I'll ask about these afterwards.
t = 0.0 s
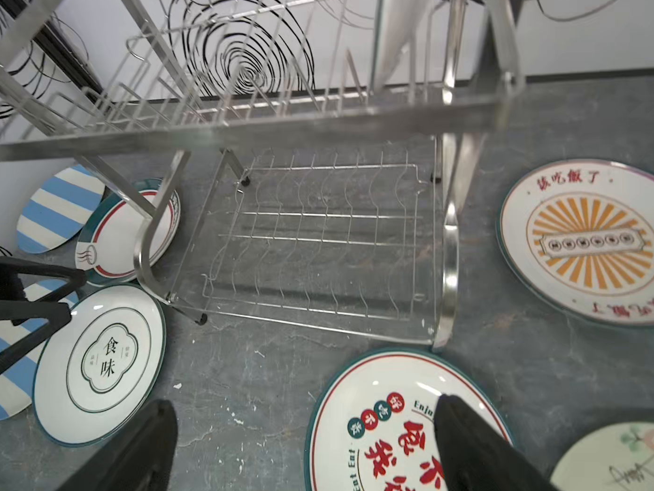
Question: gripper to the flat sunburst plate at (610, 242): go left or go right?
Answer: right

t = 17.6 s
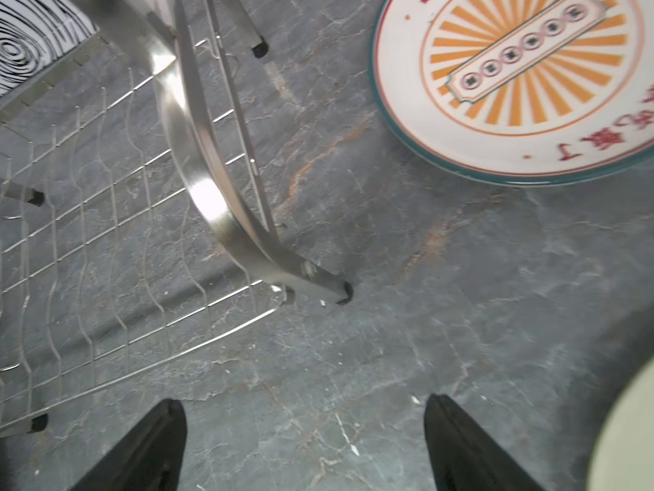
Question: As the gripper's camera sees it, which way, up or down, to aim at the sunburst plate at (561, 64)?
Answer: up

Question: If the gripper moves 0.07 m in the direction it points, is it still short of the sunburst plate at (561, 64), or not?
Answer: yes

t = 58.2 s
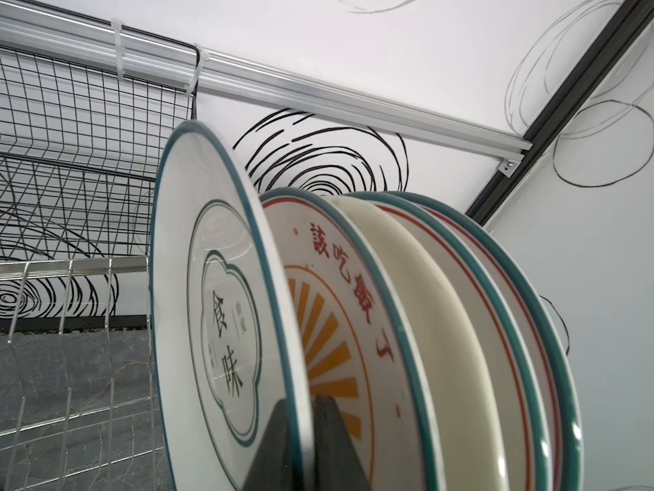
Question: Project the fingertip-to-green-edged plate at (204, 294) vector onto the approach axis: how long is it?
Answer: approx. 0.072 m

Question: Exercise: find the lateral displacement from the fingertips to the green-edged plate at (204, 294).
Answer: left by 0.050 m

